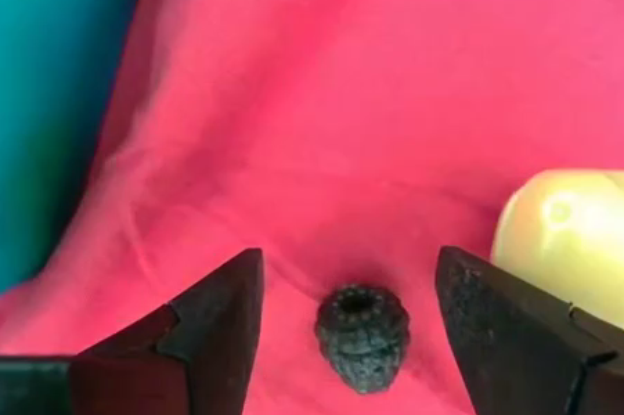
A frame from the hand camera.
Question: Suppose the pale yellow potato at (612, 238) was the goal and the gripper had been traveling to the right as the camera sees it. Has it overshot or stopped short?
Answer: Stopped short

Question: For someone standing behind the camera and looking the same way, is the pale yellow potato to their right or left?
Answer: Right

